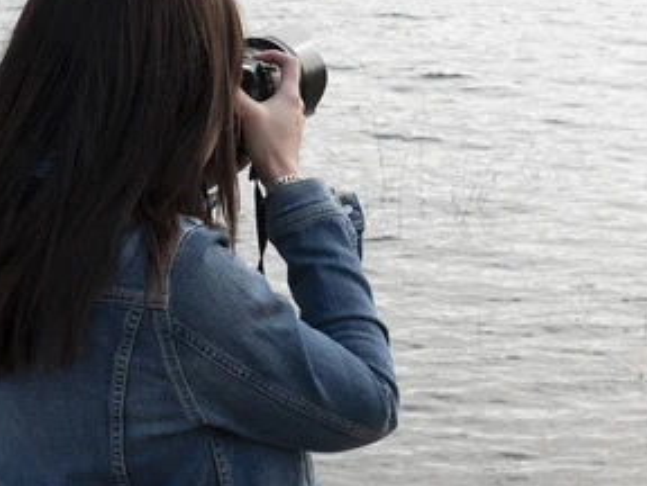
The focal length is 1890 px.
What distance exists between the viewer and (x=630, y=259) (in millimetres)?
10535

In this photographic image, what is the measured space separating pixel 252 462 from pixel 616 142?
444 inches

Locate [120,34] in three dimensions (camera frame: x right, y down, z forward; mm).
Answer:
(-232, -237, 2169)

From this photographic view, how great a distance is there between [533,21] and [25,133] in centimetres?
1596

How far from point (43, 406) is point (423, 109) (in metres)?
12.3

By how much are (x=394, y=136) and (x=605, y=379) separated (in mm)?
5274

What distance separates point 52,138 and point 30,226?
11 centimetres

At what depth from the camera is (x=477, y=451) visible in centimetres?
787

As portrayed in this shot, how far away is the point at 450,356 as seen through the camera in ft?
29.8

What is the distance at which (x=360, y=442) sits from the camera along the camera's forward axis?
7.62ft

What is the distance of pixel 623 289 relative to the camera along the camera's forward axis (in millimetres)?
9930

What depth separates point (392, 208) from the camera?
11764 mm

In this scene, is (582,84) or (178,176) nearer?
(178,176)

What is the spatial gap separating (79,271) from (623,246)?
29.2 feet

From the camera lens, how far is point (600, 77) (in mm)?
15485

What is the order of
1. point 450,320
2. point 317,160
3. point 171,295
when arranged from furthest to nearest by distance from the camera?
point 317,160 > point 450,320 > point 171,295

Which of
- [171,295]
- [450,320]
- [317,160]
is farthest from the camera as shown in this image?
[317,160]

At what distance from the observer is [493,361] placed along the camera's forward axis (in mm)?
8961

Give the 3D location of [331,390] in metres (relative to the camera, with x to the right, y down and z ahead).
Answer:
(0.01, 0.17, 2.23)

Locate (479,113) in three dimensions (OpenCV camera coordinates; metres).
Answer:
(1.18, -0.98, 14.25)

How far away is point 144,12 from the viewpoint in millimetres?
2172

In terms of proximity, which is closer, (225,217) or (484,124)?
(225,217)
